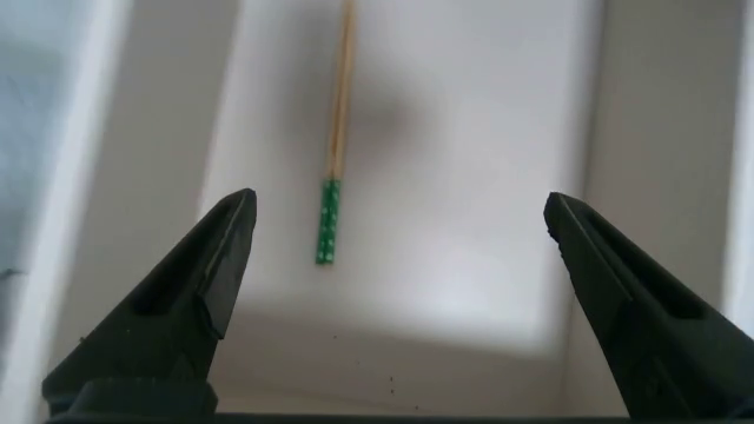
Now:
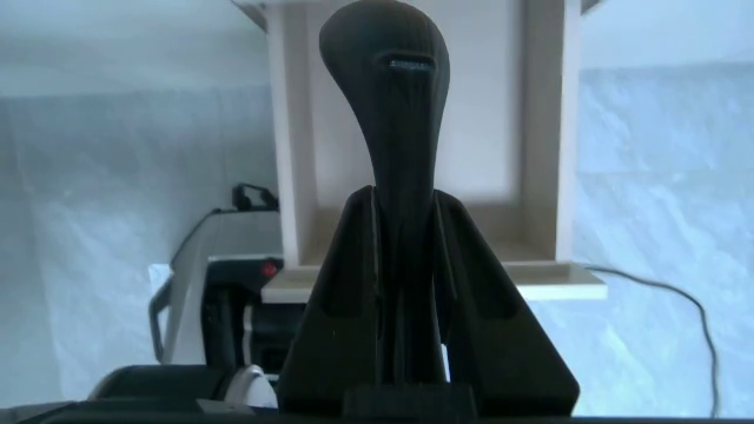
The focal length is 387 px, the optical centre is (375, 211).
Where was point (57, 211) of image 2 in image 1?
out of view
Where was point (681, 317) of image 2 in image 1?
out of view
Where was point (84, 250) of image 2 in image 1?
out of view
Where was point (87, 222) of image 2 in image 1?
out of view
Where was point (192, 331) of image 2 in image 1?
out of view
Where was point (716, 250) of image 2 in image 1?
out of view
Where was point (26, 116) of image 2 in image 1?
out of view
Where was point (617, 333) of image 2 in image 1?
out of view
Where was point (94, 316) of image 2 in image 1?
out of view
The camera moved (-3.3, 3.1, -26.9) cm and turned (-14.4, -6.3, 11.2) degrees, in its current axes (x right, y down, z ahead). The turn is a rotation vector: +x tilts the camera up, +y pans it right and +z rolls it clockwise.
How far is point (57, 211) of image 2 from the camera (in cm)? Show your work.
Same point in image 1: out of view, so can't triangulate
Estimated depth ~ 99.7 cm
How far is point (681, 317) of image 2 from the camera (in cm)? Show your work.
Same point in image 1: out of view, so can't triangulate
Estimated depth ~ 104.0 cm
